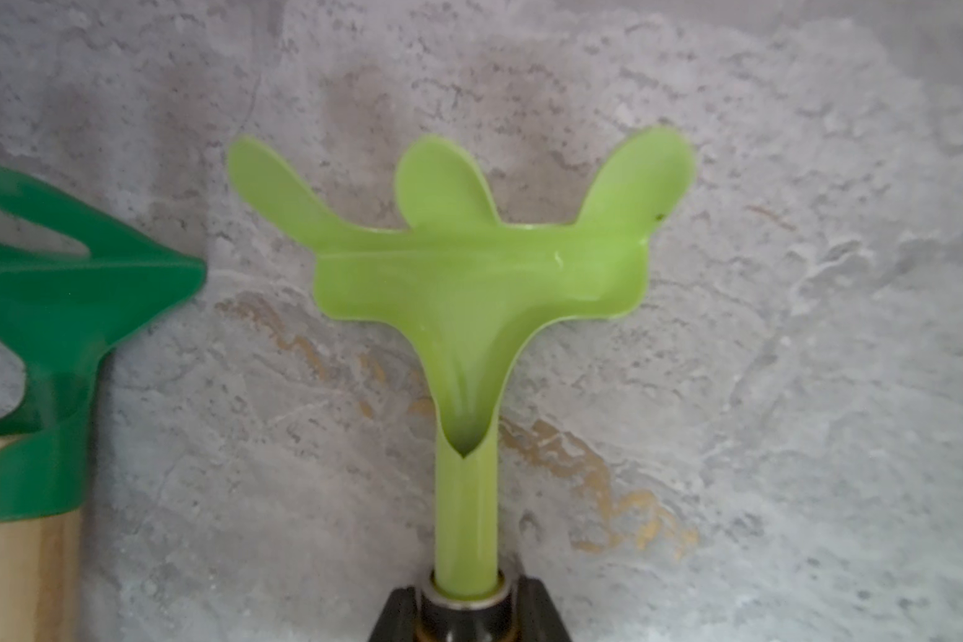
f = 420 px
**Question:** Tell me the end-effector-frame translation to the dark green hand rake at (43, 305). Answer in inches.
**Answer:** It's 4.1 inches left, 2.1 inches up and 1.4 inches forward in the gripper's frame.

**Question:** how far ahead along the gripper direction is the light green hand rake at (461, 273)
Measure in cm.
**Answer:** 2.7 centimeters more.

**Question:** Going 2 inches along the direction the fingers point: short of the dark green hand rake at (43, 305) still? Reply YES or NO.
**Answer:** NO

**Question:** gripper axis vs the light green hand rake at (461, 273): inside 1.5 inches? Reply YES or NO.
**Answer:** NO

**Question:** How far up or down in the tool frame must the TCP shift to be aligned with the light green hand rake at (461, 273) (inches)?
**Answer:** It's 2.5 inches up.

